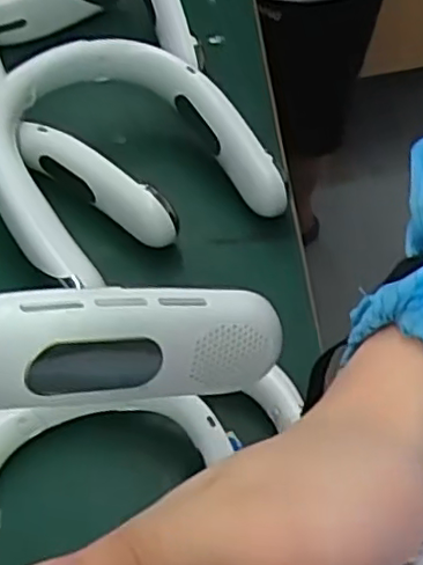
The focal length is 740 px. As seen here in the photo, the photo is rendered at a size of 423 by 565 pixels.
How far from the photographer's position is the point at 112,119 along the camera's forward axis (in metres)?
0.648

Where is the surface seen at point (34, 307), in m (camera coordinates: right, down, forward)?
(-0.069, 0.010, 0.293)

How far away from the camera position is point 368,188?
5.298 ft

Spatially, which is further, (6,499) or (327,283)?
(327,283)

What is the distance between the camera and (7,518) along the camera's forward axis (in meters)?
0.493

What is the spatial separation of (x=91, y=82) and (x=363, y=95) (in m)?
1.037

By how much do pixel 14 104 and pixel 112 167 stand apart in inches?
3.49

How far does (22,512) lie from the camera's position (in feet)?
1.628

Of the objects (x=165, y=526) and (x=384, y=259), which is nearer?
(x=165, y=526)

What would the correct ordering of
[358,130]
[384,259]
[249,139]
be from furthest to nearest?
1. [384,259]
2. [358,130]
3. [249,139]

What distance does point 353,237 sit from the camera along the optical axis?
1643mm

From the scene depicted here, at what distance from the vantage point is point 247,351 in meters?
0.341

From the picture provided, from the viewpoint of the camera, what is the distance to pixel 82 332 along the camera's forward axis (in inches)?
11.77

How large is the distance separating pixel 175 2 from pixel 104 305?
451 mm

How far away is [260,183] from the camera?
1.994ft

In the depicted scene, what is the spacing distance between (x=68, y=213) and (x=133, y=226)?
5.9 cm

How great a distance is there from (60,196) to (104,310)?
1.074ft

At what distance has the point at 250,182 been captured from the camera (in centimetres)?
61.4

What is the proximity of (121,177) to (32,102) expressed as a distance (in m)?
0.098

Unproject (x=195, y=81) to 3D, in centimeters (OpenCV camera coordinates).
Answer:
(-1.2, -16.2, 61.4)

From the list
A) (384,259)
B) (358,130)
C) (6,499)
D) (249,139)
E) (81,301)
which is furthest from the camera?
(384,259)

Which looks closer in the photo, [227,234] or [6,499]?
[6,499]

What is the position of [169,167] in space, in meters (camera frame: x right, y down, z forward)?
(-0.035, -0.097, 0.643)
